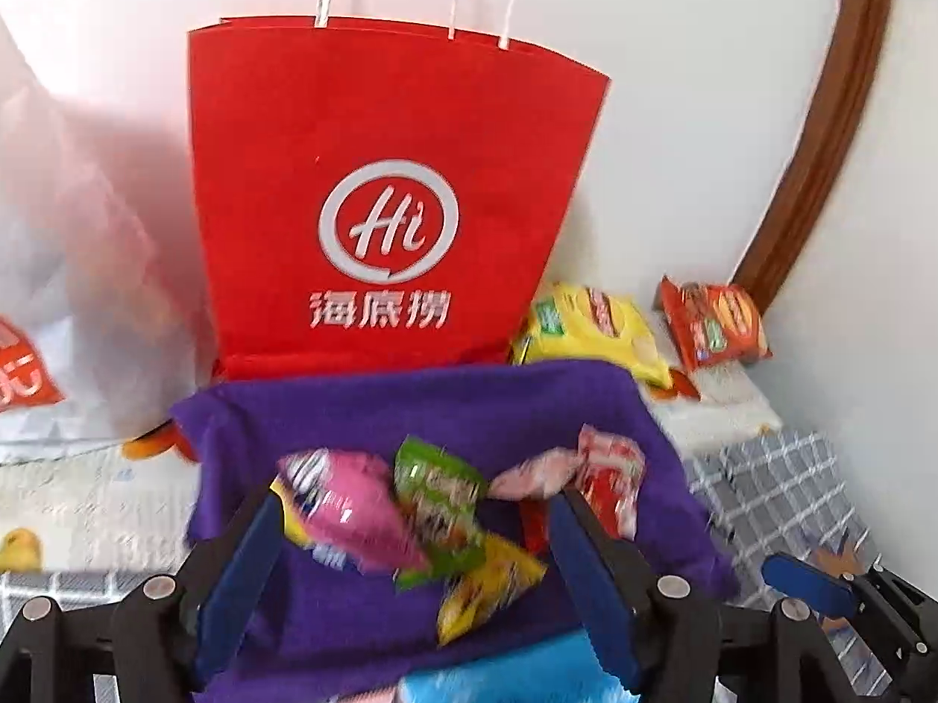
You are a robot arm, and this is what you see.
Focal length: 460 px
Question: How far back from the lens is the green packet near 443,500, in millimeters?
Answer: 249

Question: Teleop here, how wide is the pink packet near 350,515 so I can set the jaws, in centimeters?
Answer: 5

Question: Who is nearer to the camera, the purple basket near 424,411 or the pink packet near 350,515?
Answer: pink packet

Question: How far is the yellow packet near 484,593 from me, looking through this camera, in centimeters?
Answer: 22

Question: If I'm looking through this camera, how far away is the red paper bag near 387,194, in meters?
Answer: 0.25

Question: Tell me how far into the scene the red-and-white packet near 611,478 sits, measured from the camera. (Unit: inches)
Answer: 12

